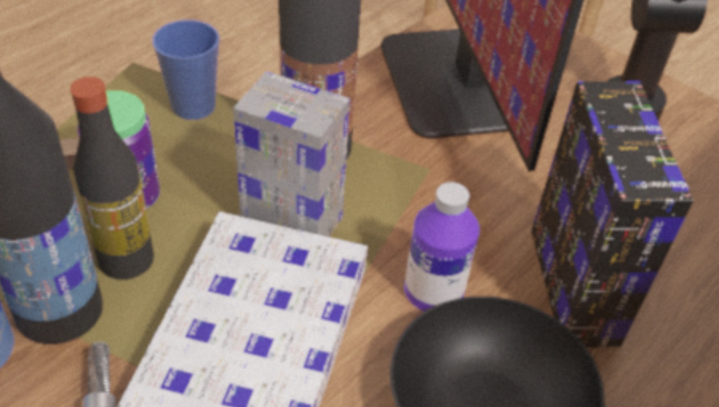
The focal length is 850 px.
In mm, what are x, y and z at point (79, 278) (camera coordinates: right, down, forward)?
(-263, 70, 787)

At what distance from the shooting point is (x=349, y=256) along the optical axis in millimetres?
875

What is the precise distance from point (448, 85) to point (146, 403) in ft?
1.967

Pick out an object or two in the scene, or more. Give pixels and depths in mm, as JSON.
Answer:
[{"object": "bottle", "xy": [21, 203], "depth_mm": 688}]

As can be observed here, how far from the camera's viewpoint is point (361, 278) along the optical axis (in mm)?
903

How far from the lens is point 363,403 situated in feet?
2.624

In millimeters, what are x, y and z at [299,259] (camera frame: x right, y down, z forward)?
(-62, 57, 868)

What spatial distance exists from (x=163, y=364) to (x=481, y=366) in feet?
1.004

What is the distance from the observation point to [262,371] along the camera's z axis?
771 mm

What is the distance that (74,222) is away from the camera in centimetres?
75.2

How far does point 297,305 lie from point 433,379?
0.149 m

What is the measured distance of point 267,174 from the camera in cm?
86.9

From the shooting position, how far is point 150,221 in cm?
94.7

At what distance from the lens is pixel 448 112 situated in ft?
3.591
